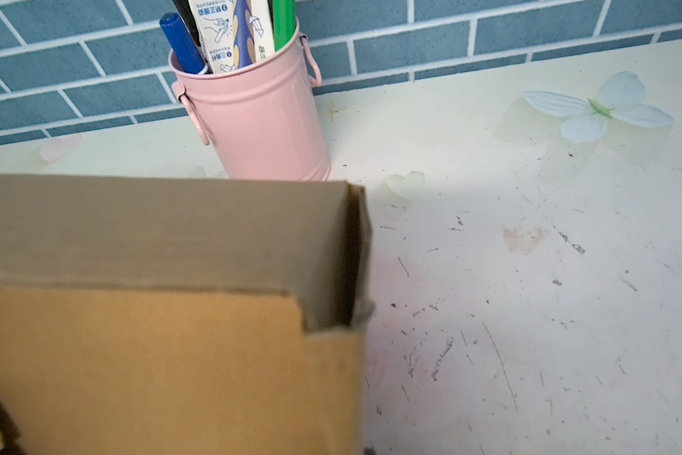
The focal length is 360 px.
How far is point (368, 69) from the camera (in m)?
0.410
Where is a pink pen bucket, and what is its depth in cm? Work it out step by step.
Pixel: (250, 109)
Endpoints: (195, 127), (313, 100)
Size in pixels = √((313 - 195)² + (127 - 100)²) = 121 px
True size ≈ 9.0 cm
Depth = focal length · true size / size in pixels = 360 · 9.0 / 121 = 26.8 cm
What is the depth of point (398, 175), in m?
0.326
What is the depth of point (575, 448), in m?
0.190
